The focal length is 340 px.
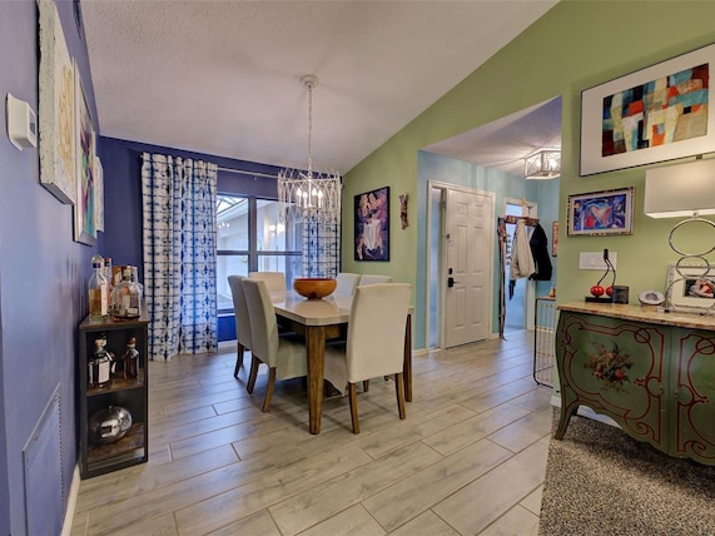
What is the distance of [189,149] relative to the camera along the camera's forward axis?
3.81 meters

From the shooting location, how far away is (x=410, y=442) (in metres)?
2.10

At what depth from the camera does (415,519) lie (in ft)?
4.91

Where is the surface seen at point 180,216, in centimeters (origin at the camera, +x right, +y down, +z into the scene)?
(-198, -58, 370)

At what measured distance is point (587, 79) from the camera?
2509 mm

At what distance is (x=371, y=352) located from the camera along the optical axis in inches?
89.1

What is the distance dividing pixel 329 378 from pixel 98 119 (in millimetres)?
3213

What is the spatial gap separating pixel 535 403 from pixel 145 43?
13.0 feet

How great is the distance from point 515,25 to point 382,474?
3.40 m

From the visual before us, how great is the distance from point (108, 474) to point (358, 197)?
382 cm

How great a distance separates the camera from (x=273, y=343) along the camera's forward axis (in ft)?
7.98

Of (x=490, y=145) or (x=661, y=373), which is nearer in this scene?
(x=661, y=373)

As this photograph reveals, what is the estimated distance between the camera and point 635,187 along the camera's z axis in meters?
2.32

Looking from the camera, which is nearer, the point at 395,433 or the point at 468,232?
the point at 395,433

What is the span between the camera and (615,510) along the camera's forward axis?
159 cm

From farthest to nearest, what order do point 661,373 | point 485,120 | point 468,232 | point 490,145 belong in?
point 468,232 > point 490,145 > point 485,120 > point 661,373

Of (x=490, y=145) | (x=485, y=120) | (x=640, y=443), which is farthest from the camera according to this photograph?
(x=490, y=145)

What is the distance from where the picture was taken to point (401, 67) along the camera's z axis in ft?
9.68

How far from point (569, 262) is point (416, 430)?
5.69 ft

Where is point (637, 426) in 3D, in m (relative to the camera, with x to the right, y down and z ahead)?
(1.51, 0.85, 1.87)

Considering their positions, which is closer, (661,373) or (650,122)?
(661,373)

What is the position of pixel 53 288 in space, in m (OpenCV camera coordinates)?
(-1.13, 0.08, 1.21)

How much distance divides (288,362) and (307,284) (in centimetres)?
69
